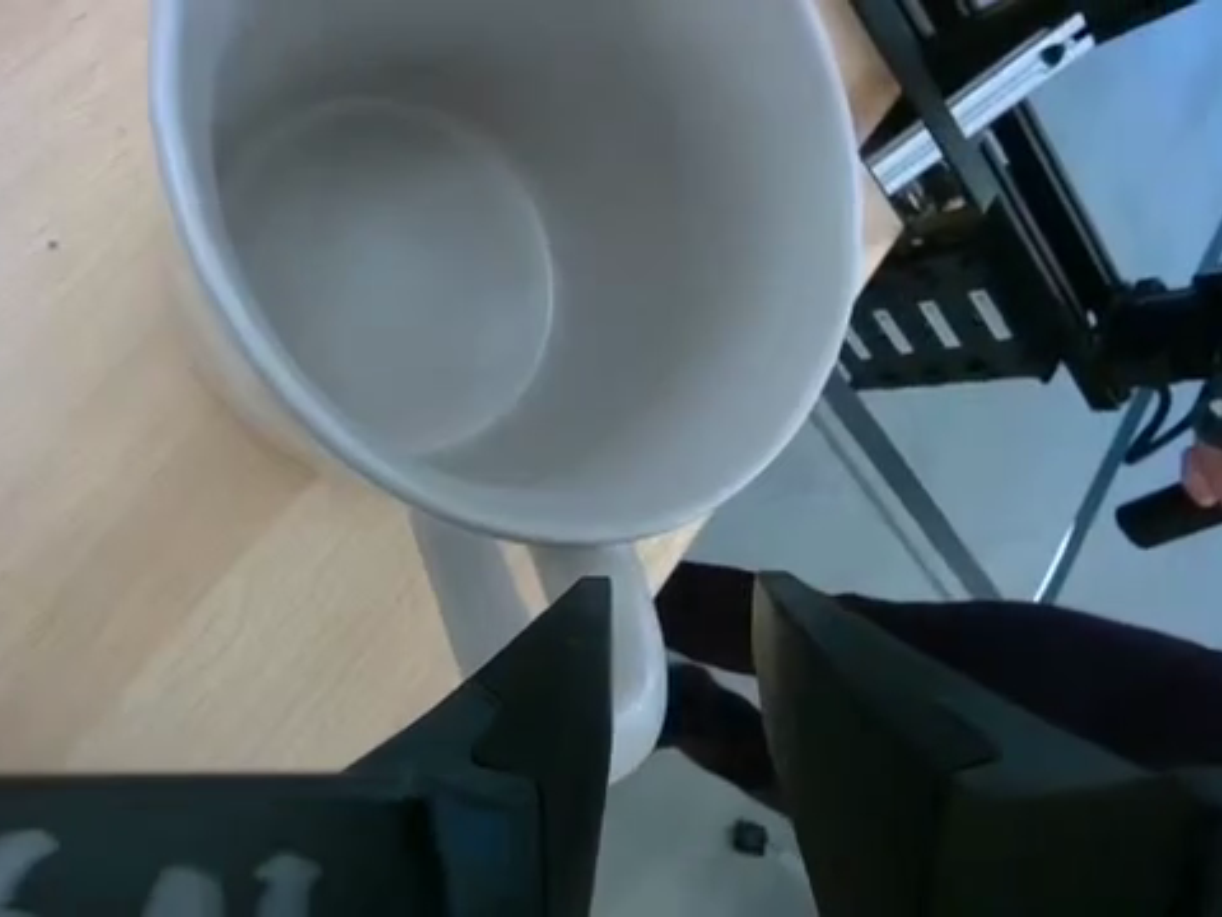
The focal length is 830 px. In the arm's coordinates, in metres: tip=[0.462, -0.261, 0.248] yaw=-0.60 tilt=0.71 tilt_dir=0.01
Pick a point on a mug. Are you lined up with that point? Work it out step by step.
Mug: at (495, 255)
Going straight down, the gripper lands at: (399, 561)
Offset right in the picture ≈ 0.019 m
Offset up in the picture ≈ 0.073 m
Picture right, in the arm's axes = (cos(yaw), sin(yaw)) = (cos(-0.60), sin(-0.60)) = (0.825, -0.565)
Picture up, in the arm's axes = (-sin(yaw), cos(yaw)) = (0.565, 0.825)
Move = offset right × picture right + offset up × picture up = 0.019 × (0.825, -0.565) + 0.073 × (0.565, 0.825) = (0.057, 0.049) m
Goal = tip + move = (0.462, -0.261) + (0.057, 0.049) = (0.519, -0.212) m
Length of the move = √(0.057² + 0.049²) = 0.075 m
Lined up (within 0.02 m)? 0.075 ≥ 0.02, so no
